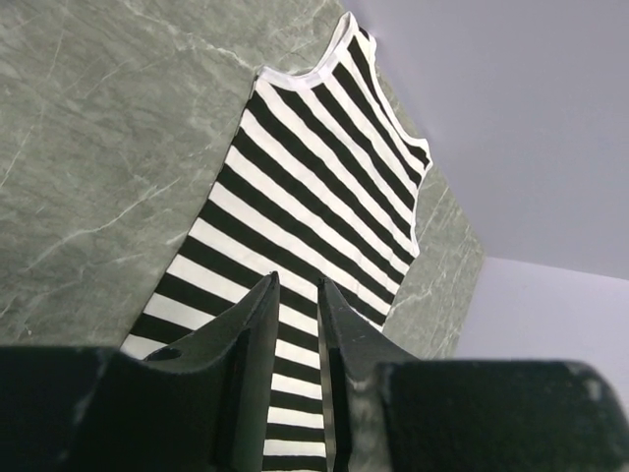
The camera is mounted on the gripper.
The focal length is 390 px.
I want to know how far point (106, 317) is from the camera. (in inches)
11.9 in
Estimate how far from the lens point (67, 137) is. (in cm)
26.5 cm
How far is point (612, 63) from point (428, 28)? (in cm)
19.2 cm
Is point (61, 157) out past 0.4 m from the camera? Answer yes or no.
no
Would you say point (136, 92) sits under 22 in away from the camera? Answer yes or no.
yes
